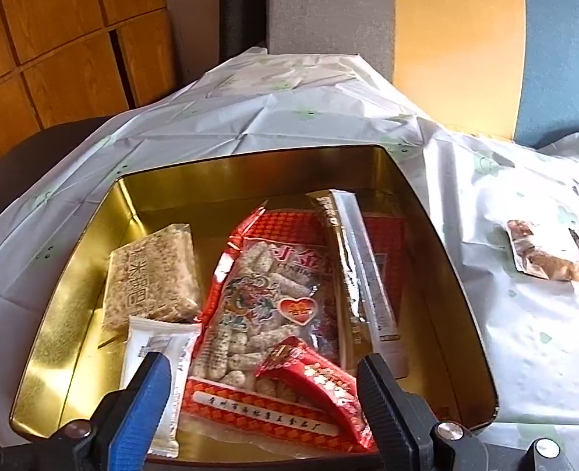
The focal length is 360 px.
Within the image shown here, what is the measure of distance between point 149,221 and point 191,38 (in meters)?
1.24

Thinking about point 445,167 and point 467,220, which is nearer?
point 467,220

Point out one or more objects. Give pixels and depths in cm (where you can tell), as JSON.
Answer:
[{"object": "gold tin", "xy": [73, 323], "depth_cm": 23.8}, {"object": "small red packet", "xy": [318, 384], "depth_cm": 18.3}, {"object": "big red bag", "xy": [265, 299], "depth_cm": 24.4}, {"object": "rice bar", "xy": [152, 279], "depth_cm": 25.5}, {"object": "long clear packet", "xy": [362, 264]}, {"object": "white packet", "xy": [155, 346]}]

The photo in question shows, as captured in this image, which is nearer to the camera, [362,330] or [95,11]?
[362,330]

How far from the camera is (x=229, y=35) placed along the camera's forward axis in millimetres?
1042

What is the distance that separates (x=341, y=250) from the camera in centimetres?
26.1

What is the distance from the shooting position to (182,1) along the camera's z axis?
3.850ft

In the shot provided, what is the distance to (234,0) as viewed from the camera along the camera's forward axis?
3.192 feet

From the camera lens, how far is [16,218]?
1.310 ft

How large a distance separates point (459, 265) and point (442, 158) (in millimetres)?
157

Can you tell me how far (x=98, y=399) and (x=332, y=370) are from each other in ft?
0.54

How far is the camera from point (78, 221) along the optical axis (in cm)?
37.6

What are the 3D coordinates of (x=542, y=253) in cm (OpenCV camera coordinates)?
(22.7, 1.1, 26.2)

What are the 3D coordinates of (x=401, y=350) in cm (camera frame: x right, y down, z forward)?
(7.3, 7.2, 21.5)

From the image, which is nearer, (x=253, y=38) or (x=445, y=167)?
(x=445, y=167)

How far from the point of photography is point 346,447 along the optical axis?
0.17 metres

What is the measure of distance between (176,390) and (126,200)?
23.4 cm

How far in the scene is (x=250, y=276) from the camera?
25.8 cm
